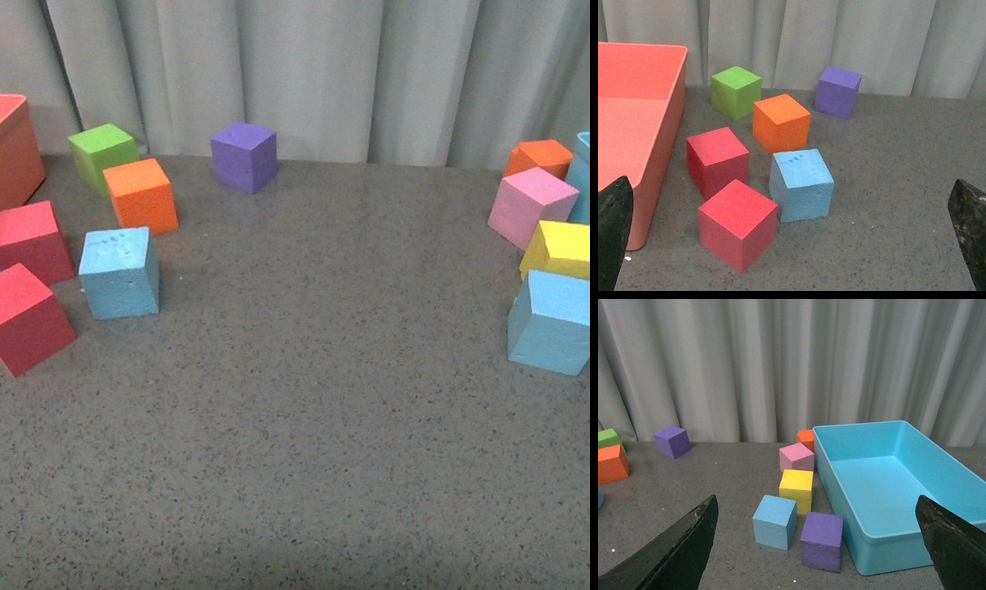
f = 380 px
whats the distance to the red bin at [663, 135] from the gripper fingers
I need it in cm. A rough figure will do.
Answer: 38 cm.
